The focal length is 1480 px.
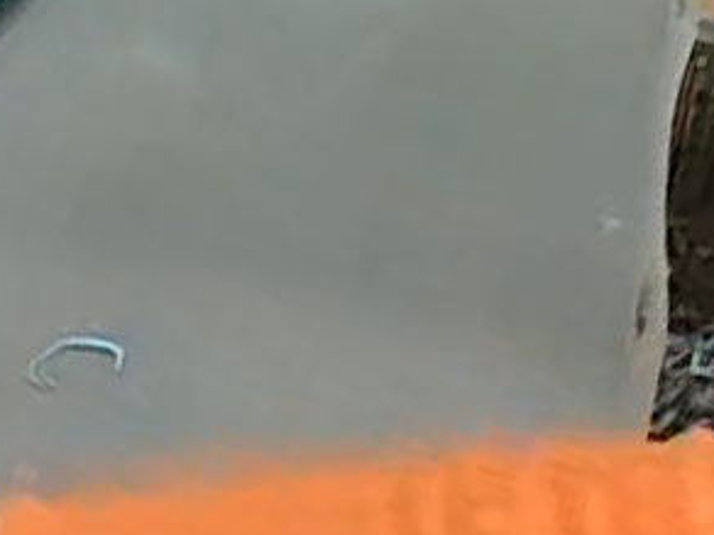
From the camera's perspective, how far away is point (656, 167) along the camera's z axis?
0.578 m

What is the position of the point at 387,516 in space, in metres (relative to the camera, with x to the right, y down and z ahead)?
(0.006, 0.049, 0.293)

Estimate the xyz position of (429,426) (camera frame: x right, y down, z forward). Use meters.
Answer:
(0.023, 0.052, 0.494)

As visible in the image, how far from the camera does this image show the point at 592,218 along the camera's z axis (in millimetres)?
567

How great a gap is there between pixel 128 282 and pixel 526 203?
15.6 centimetres

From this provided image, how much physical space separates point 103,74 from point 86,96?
0.017 metres

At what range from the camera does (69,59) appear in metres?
0.602

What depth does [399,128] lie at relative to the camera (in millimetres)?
563

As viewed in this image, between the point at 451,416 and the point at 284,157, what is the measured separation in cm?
12.3

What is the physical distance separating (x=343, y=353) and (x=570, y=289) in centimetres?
9.4

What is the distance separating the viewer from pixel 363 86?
579mm

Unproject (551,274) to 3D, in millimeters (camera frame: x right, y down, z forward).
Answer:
(69, 2, 543)

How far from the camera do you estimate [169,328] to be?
19.39 inches

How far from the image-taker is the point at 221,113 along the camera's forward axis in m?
0.582

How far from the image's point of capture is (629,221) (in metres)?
0.564

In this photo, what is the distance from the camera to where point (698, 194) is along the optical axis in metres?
0.827
